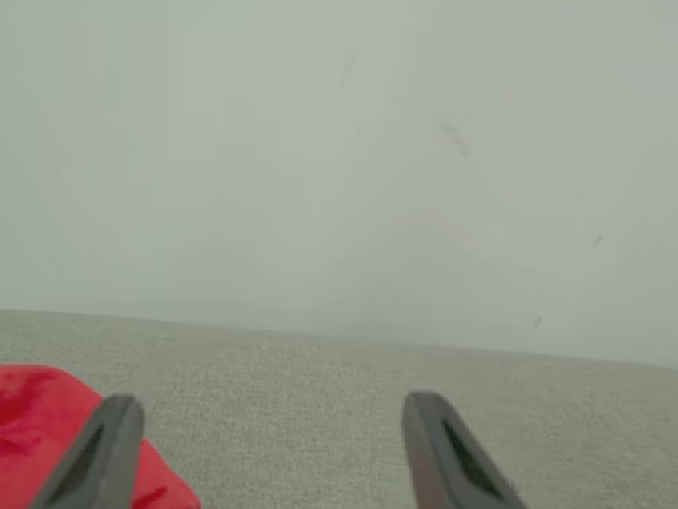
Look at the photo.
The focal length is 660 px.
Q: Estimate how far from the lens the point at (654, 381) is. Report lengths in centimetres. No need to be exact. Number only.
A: 42
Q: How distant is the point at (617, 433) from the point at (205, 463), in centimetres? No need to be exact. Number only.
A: 20
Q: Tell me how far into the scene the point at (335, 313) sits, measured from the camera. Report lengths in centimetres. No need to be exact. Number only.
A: 69
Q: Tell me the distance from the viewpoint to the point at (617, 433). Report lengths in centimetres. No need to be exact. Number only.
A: 34
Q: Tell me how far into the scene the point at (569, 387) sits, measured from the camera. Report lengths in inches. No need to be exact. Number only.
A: 15
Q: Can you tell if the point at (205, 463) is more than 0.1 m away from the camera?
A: yes
